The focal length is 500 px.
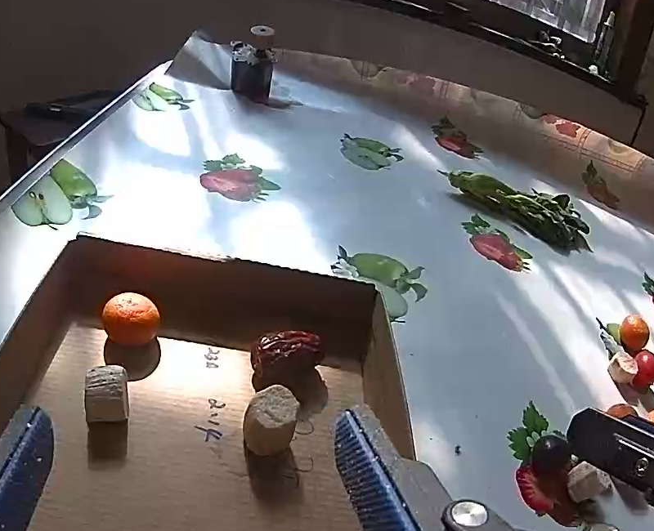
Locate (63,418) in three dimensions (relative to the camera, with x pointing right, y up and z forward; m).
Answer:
(-0.133, -0.081, 0.226)

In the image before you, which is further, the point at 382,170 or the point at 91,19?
the point at 91,19

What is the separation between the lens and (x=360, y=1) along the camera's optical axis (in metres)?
1.190

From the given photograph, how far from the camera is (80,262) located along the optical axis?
0.292m

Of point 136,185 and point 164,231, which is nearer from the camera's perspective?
point 164,231

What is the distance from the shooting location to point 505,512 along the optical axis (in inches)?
10.11

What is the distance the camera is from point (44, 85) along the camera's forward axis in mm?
1291

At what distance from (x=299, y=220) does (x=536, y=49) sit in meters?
1.169

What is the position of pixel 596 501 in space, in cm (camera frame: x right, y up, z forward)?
(19.1, -14.9, 27.6)

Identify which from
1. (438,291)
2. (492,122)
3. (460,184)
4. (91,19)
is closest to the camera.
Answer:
(438,291)

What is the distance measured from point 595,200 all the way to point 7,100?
5.272 feet

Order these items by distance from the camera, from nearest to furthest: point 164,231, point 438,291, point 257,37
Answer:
1. point 164,231
2. point 438,291
3. point 257,37

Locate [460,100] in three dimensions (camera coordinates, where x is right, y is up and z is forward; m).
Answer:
(0.212, 0.243, 0.717)

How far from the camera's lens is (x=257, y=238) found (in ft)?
1.309

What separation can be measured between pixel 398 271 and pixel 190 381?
20.5 cm

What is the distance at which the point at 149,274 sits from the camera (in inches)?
11.99

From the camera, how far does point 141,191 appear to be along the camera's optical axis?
1.354ft

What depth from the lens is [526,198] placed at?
548 mm

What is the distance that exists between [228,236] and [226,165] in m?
0.122

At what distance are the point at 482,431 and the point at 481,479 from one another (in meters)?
0.035

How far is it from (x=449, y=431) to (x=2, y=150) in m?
1.693

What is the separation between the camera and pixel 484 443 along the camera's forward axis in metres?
0.294

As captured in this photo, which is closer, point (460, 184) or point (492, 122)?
point (460, 184)
